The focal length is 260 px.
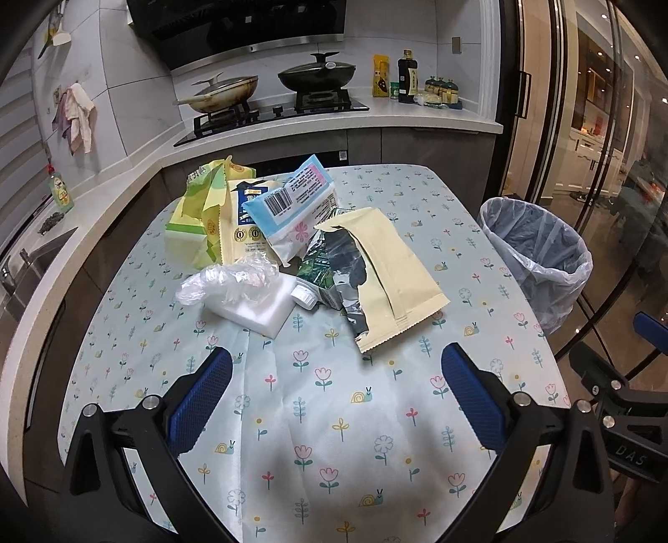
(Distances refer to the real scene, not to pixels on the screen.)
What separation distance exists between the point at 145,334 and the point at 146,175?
2.067ft

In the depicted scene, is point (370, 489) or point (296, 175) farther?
point (296, 175)

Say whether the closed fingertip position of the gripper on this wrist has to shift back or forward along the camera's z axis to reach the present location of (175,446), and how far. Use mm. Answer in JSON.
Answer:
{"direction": "back", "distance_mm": 76}

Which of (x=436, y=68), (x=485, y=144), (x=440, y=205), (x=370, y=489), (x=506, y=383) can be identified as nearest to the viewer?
(x=370, y=489)

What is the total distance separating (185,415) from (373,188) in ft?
1.55

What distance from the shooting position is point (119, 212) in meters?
0.50

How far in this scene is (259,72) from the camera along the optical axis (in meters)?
0.96

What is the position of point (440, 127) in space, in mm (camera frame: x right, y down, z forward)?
(375, -509, 755)

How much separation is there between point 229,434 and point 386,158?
905mm

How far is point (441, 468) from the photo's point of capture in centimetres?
15.4

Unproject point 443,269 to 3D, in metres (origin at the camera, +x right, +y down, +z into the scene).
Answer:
(0.139, -0.002, 0.310)

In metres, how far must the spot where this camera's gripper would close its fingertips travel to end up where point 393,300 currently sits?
0.10

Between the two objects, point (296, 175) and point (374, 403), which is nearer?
point (374, 403)

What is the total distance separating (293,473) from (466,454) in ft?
0.49

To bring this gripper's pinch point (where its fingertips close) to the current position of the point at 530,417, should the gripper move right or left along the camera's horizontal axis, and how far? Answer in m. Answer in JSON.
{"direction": "right", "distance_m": 0.061}

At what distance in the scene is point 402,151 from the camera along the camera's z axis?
2.721 ft

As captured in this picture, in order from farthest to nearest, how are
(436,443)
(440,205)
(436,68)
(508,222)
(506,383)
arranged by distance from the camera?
(436,68)
(508,222)
(440,205)
(506,383)
(436,443)

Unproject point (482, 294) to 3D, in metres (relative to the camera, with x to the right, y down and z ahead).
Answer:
(0.178, 0.028, 0.275)

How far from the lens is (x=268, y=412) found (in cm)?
20.5

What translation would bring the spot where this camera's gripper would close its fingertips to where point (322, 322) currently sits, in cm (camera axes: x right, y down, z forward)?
(-1.3, 2.0, 14.2)

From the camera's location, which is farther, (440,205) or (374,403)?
(440,205)

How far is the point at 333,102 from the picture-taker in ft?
2.86

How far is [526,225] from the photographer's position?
0.45m

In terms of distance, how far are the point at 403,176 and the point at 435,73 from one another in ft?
3.69

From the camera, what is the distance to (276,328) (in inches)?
10.31

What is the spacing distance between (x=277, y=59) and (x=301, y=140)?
0.66 meters

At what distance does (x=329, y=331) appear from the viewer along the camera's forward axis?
26.4 cm
